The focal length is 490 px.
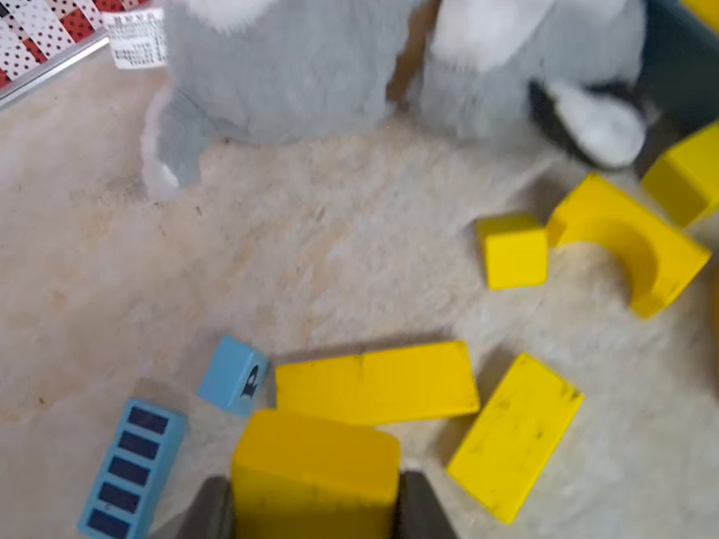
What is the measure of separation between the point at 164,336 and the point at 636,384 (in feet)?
0.76

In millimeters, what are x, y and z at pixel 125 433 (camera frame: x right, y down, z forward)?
(-115, 74, 241)

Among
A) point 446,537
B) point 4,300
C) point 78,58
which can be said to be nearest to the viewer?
point 446,537

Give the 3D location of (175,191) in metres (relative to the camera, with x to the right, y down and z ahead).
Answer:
(-0.094, -0.037, 0.241)

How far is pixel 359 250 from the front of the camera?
27.5 centimetres

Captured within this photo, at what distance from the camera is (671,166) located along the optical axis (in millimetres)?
245

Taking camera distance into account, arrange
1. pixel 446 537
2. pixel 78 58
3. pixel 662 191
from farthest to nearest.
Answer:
pixel 78 58
pixel 662 191
pixel 446 537

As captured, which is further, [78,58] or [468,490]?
[78,58]

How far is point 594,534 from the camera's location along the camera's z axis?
0.740 feet

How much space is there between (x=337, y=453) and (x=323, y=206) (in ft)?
0.67

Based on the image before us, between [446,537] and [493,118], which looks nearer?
[446,537]

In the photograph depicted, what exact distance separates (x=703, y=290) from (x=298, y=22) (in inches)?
8.72

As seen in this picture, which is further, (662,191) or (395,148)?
(395,148)

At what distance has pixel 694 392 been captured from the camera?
239mm

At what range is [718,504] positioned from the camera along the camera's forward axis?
8.87 inches

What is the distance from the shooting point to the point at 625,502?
22.8 centimetres

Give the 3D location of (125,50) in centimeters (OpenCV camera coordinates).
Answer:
(-11.4, -10.0, 22.4)

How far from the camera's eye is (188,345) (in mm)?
267

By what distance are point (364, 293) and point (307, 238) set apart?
4.4cm

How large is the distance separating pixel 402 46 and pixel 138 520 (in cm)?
23.7

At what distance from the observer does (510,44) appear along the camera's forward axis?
0.21 meters

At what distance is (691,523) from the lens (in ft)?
0.73

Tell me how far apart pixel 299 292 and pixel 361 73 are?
0.367 feet
